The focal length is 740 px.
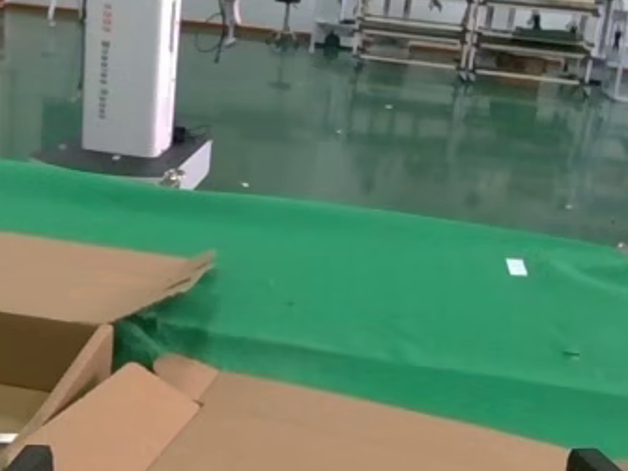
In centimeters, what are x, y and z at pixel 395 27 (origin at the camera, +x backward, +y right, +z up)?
(-591.6, 66.0, 170.2)

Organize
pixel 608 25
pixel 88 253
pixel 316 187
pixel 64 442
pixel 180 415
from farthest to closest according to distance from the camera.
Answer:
pixel 608 25 → pixel 316 187 → pixel 88 253 → pixel 180 415 → pixel 64 442

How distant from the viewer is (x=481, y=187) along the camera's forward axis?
11.573 feet

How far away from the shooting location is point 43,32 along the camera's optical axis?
19.715ft

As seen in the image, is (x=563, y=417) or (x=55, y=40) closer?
(x=563, y=417)

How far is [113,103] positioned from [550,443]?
2286 mm

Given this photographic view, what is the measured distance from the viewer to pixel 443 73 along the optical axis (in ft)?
19.497

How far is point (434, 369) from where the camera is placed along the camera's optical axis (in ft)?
1.769

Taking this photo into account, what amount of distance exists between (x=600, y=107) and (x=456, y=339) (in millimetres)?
5265

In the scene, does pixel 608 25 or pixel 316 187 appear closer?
pixel 316 187

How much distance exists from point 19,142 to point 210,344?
328.4 cm

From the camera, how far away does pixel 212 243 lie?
27.60 inches

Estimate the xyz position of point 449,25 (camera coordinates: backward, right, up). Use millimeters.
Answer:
(-5864, 1087, 1695)

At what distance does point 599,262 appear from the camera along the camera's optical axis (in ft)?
2.457

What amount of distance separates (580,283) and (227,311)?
1.095ft

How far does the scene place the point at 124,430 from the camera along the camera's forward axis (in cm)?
38.4

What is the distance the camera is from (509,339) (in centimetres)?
59.0

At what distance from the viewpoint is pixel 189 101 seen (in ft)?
14.700

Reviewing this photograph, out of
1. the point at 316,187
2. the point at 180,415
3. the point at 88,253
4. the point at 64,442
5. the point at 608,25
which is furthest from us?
the point at 608,25

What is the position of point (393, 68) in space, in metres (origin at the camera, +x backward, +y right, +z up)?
(-5.940, 0.642, 1.365)

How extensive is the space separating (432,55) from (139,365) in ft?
19.579

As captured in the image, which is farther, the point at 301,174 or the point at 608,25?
the point at 608,25

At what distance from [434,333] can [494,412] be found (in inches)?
3.86
